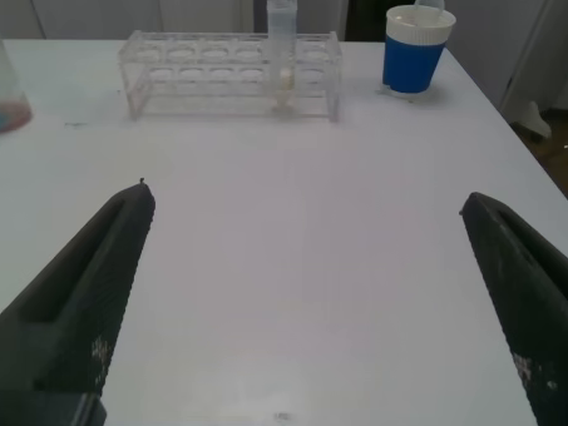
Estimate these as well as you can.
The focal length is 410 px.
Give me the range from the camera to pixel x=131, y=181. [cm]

That's 38.4 cm.

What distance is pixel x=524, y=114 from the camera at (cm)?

Roughly 171.2 cm.

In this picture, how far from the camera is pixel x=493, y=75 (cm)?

Close to 154.2 cm.

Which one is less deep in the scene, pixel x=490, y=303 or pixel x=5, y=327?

Pixel x=5, y=327 is the nearer one.

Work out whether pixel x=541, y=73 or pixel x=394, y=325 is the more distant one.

Pixel x=541, y=73 sits farther back.

